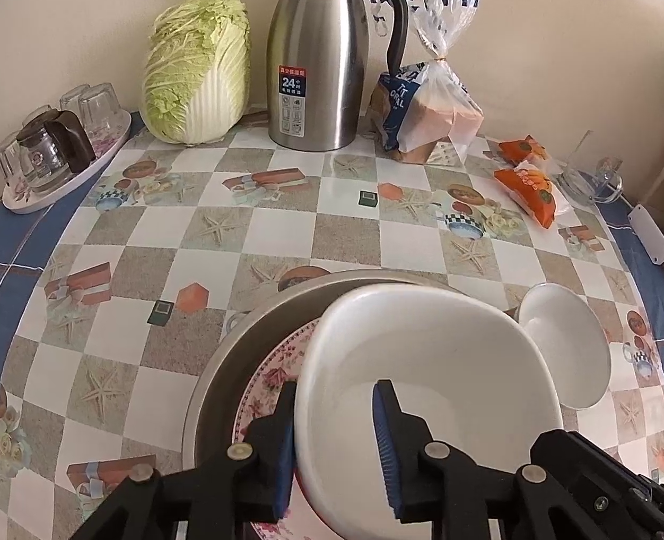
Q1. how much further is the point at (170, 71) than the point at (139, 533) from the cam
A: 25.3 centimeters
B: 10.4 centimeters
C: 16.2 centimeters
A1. A

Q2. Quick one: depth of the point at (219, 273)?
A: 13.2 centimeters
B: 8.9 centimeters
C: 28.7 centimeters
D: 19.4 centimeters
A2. C

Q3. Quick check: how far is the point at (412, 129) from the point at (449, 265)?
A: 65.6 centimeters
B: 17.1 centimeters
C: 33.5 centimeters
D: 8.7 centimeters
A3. B

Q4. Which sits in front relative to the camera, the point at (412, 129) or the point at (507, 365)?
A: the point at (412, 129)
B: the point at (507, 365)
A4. B

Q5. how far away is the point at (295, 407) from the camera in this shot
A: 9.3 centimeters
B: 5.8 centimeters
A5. A

